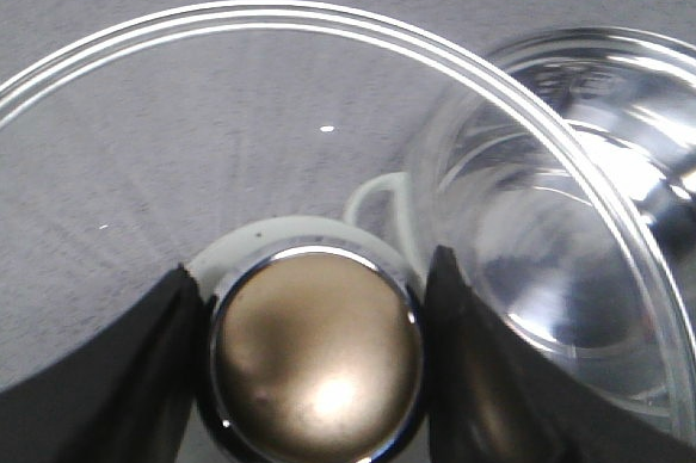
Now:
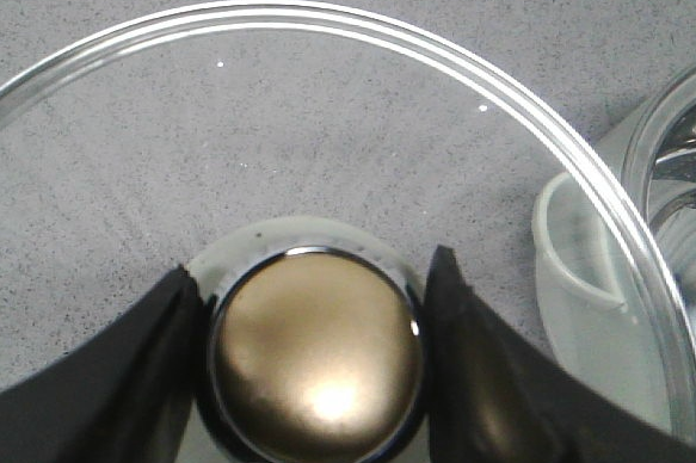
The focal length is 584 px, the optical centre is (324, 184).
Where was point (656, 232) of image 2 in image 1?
[485, 220]
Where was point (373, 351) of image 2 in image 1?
moved
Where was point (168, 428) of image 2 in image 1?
on the gripper
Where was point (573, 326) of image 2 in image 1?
hidden
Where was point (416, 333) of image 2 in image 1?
moved
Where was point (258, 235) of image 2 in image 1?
moved
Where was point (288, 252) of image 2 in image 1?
moved
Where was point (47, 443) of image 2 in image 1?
on the gripper
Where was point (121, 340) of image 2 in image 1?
on the gripper
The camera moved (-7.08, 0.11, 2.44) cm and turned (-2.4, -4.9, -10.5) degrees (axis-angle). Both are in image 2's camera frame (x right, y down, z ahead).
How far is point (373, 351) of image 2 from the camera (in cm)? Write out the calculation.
Match in image 1: it moved, so can't triangulate
Depth by eye ≈ 10.5 cm
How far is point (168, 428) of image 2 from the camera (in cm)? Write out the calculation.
Match in image 1: it moves with the camera, so can't triangulate
Depth by eye ≈ 9.7 cm
